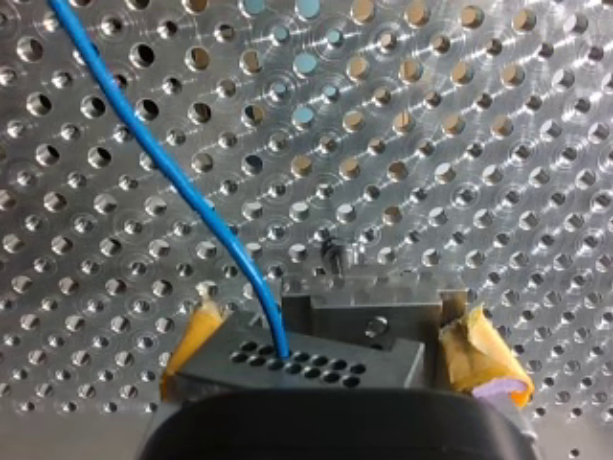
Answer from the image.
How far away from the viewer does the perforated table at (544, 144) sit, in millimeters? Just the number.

236

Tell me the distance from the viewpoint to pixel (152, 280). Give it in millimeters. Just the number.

263

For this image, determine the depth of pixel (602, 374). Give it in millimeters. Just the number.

289

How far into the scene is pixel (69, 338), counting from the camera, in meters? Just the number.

0.277

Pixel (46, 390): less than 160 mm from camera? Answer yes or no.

no

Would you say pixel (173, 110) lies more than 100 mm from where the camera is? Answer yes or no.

yes

